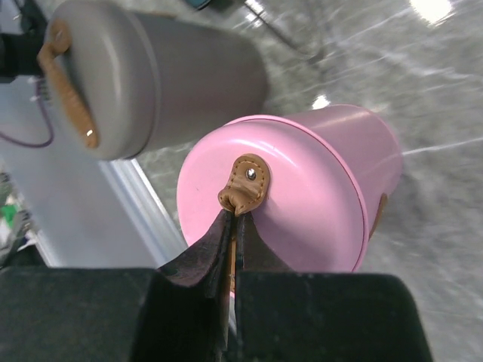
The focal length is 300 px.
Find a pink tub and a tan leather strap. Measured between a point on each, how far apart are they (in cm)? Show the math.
Pink tub: at (333, 157), depth ≈ 13.2 cm
Tan leather strap: at (244, 192), depth ≈ 13.7 cm
Offset in the image plane ≈ 4.3 cm
Depth offset = 13.7 - 13.2 = 0.5 cm
Distance = √(offset in the image plane² + depth offset²) = √(4.3² + 0.5²) = 4.3 cm
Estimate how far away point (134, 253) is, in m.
0.534
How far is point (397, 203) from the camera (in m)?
0.261
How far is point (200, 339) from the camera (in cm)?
6.1
